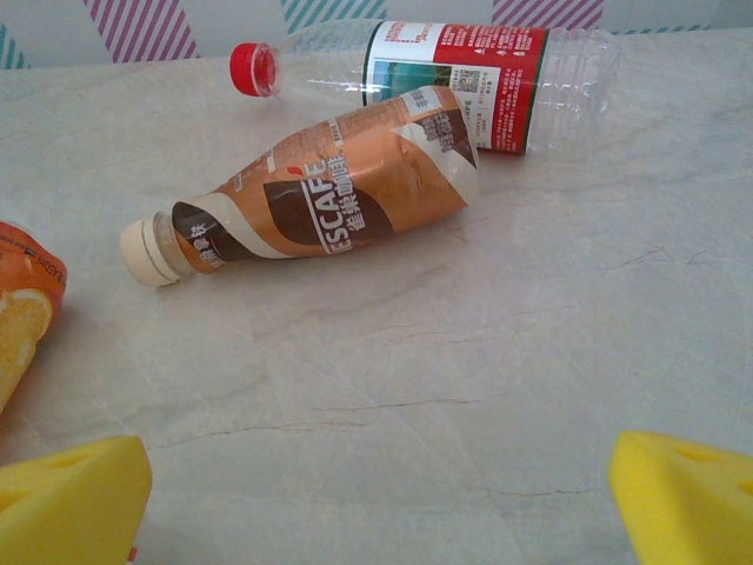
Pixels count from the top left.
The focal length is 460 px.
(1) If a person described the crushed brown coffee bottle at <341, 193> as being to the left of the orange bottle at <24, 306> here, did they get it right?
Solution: no
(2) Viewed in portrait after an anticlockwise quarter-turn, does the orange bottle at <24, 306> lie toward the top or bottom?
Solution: bottom
